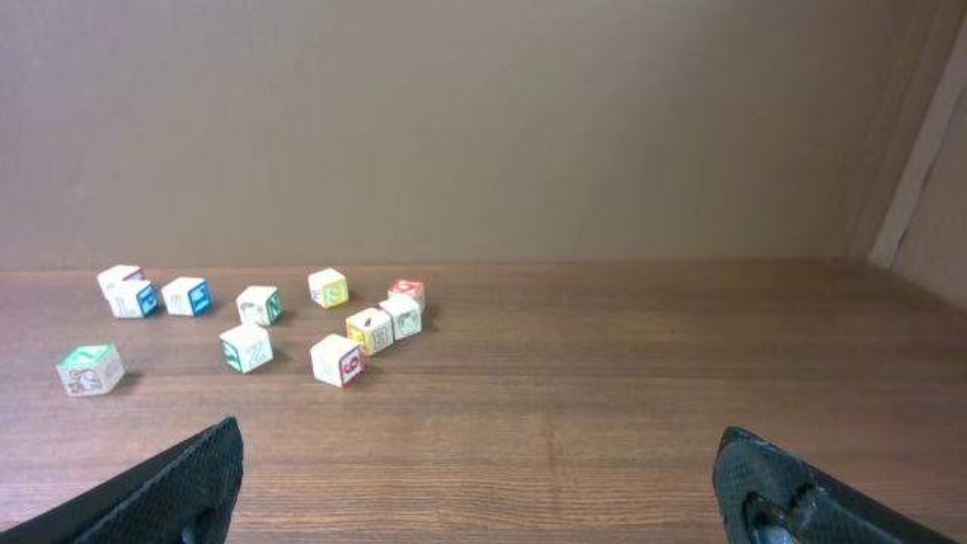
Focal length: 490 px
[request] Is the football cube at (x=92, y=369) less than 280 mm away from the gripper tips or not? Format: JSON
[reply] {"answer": false}
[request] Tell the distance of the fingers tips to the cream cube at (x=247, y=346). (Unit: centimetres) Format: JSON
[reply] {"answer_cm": 38.7}
